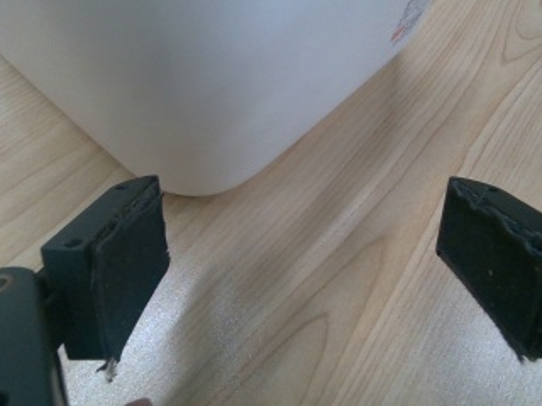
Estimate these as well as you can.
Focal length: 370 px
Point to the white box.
[200, 83]
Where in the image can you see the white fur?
Not in this picture.
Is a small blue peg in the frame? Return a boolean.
False
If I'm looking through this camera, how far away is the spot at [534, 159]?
17.2 centimeters.
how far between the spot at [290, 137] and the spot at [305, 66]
3.6 centimeters.
